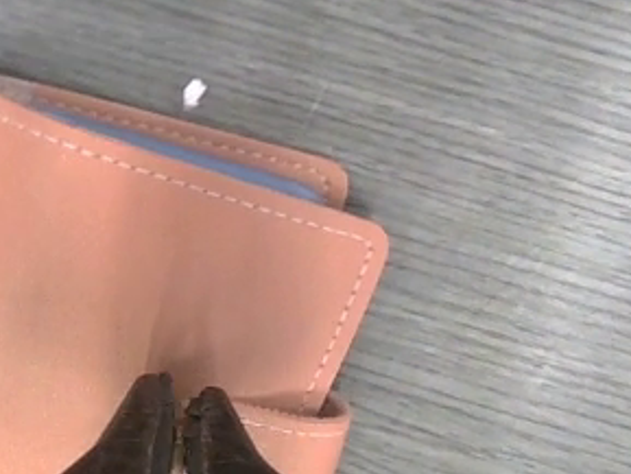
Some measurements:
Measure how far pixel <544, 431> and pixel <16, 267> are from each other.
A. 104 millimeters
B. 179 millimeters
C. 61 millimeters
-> A.
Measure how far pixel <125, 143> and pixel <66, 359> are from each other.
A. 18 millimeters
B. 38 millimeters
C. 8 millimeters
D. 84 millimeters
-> B.
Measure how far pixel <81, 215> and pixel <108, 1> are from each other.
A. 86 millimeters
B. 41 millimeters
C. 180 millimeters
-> B.
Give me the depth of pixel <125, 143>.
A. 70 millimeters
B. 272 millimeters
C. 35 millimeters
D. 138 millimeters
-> D.
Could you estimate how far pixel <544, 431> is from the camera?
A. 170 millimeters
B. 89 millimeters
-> A.
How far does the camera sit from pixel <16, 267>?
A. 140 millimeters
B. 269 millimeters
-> A.
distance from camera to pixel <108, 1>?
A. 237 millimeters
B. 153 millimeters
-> B.
